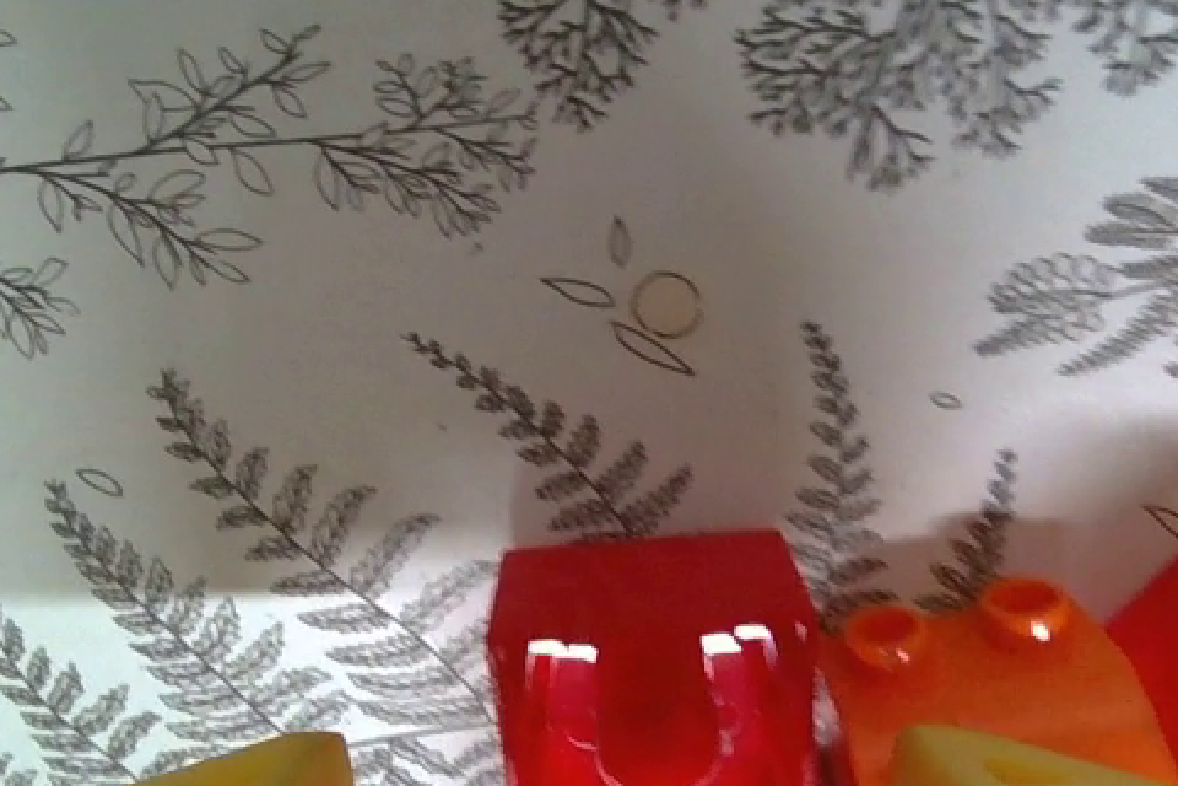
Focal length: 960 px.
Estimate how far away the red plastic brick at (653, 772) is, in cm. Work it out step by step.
True size ≈ 3.2 cm
Edges: (509, 781), (818, 763)
Size in the image = √((818 - 509)² + (781 - 763)²) = 310 px
Distance = focal length × true size / size in the image = 960 × 3.2 / 310 = 9.9 cm
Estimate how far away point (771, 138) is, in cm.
9.9
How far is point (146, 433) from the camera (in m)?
0.108
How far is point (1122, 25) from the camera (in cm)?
9.6
